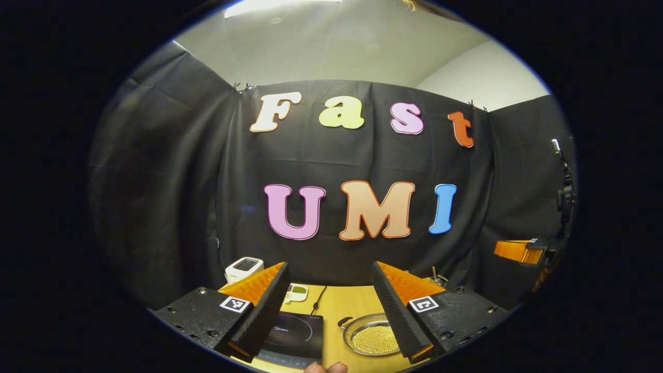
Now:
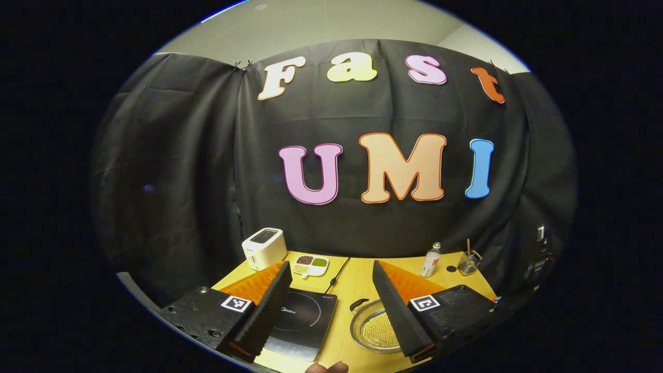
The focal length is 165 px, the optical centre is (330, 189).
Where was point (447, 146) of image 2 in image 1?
[415, 192]
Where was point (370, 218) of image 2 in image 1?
[345, 253]
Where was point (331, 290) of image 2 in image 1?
[315, 312]
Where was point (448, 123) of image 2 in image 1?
[418, 171]
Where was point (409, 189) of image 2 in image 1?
[380, 229]
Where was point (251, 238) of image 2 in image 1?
[234, 265]
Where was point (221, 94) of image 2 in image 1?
[216, 116]
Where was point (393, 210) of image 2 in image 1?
[366, 245]
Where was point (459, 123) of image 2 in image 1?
[428, 171]
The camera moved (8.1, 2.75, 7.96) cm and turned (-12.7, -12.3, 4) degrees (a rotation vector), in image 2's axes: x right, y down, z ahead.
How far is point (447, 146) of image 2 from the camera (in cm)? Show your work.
Same point in image 1: (415, 192)
Lens distortion: too large to triangulate
Depth by eye ≈ 52.5 cm
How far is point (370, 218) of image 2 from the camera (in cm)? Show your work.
Same point in image 1: (345, 253)
Lens distortion: too large to triangulate
Depth by eye ≈ 67.7 cm
